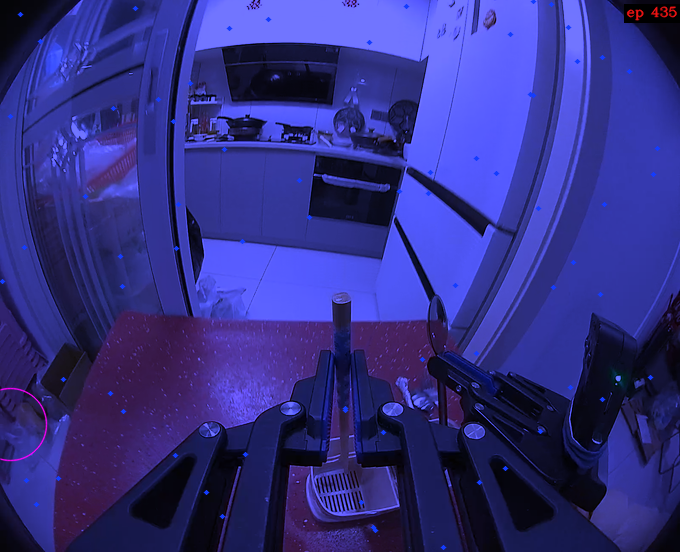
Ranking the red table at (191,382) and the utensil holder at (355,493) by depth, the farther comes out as the red table.
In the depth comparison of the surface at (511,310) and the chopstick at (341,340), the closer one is the chopstick at (341,340).
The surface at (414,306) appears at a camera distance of 91 cm.
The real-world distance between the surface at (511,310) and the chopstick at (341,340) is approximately 43 cm.
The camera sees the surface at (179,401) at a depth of 33 cm.
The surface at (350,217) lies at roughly 183 cm from the camera.
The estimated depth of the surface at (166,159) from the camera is 31 cm.
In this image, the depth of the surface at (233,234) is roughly 189 cm.
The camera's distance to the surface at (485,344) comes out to 47 cm.
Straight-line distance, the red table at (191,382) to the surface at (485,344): 55 cm.
